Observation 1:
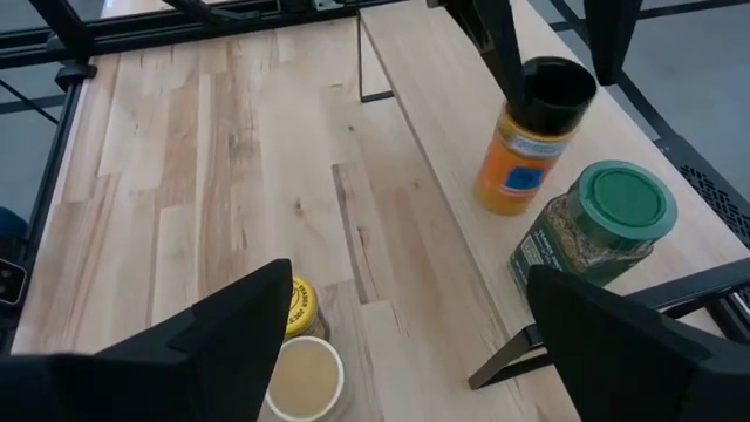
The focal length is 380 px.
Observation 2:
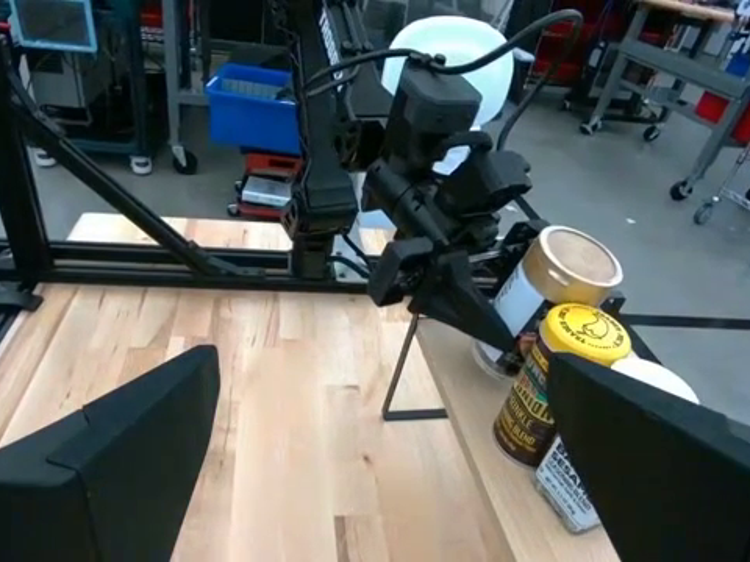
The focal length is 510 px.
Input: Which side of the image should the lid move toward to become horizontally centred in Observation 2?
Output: Left
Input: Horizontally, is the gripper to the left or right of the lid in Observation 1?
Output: Left
